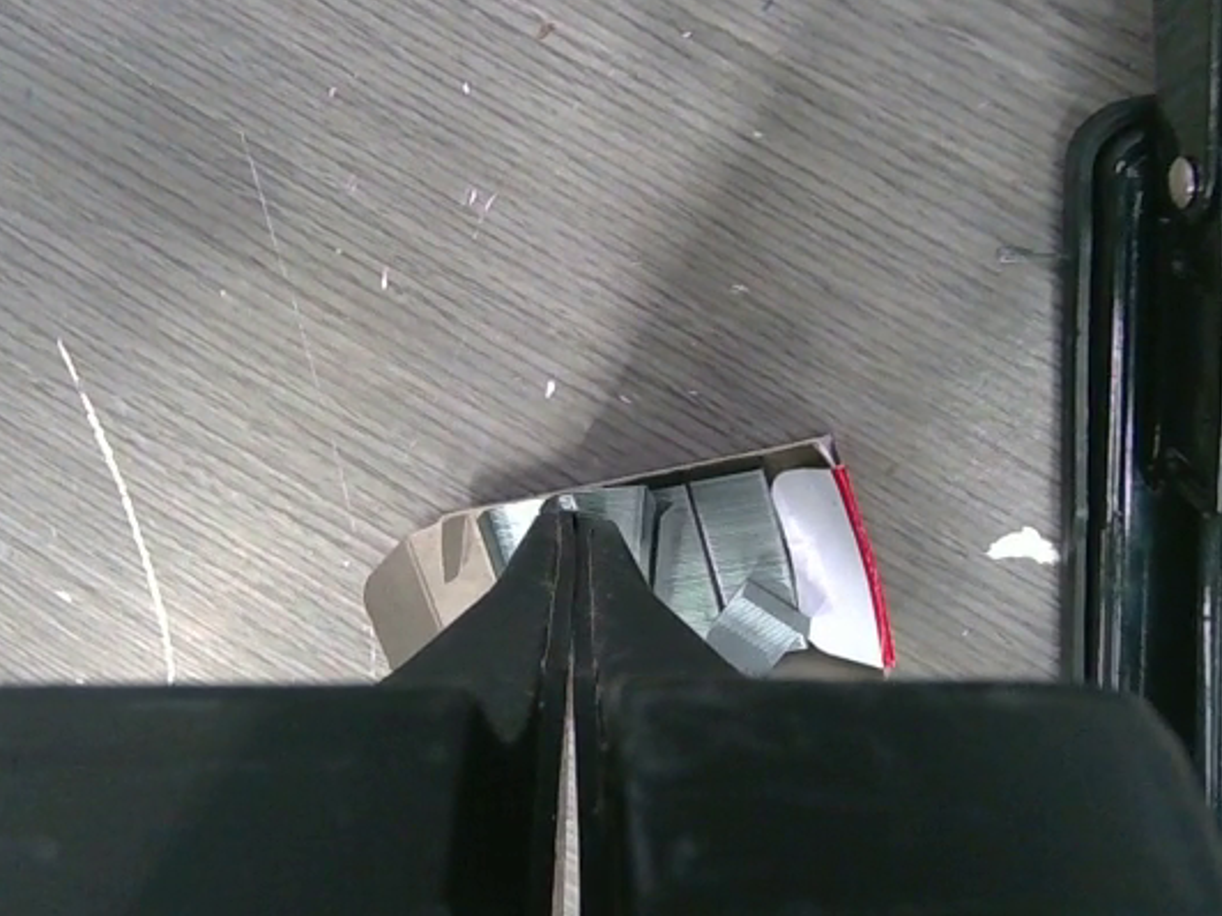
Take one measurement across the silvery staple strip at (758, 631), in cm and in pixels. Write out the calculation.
Actual span ≈ 1.3 cm
Opposite edges: (727, 604), (784, 654)
Span in the image = √((784 − 727)² + (654 − 604)²) = 76 px
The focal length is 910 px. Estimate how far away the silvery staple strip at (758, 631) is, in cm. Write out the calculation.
Depth = focal length × actual span ÷ span in the image = 910 × 1.3 ÷ 76 = 15.6 cm
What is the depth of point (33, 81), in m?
0.161
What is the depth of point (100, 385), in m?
0.180
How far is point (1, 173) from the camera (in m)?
0.169
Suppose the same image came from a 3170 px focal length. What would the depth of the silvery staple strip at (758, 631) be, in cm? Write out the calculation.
Depth = focal length × actual span ÷ span in the image = 3170 × 1.3 ÷ 76 = 54.2 cm
